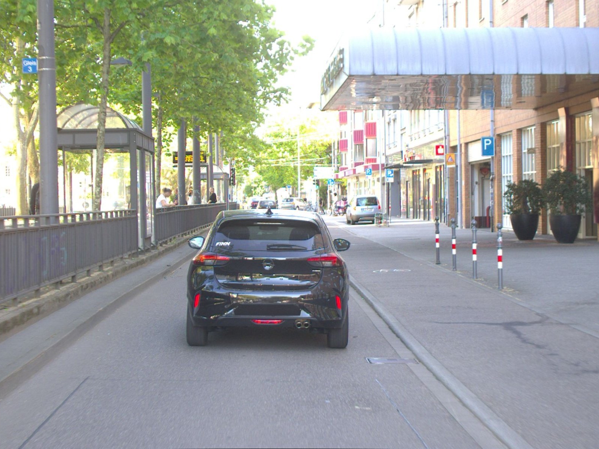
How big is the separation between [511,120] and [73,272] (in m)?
36.0

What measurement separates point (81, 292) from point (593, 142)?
25692 mm

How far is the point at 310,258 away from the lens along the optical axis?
1255 centimetres

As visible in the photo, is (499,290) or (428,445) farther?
(499,290)

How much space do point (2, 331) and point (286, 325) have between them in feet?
8.75

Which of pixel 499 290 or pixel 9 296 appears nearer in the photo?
pixel 9 296

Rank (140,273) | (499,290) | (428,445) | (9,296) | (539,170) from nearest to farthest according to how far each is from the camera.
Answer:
(428,445) → (9,296) → (499,290) → (140,273) → (539,170)

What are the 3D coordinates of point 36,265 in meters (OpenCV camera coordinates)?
(-2.91, 0.45, 14.15)

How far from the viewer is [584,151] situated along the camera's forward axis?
3959 cm

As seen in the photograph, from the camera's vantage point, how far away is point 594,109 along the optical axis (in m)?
38.0

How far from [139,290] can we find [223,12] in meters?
5.87

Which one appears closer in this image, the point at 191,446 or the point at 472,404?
the point at 191,446

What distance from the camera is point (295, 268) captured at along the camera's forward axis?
1241 cm

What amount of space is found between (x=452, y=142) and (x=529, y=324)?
49.4 meters

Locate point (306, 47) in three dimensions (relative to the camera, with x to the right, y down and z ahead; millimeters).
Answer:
(144, -3407, 24824)

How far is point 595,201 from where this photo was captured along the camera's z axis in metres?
35.5

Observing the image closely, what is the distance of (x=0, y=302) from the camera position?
12.2 meters

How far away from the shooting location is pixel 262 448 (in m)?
7.98

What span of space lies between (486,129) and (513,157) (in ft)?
17.3

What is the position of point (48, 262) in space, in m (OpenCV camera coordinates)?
(-2.95, 0.44, 15.00)

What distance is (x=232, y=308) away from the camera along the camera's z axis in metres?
12.5

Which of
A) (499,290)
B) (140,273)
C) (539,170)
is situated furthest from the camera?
(539,170)

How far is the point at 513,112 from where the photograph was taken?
164ft
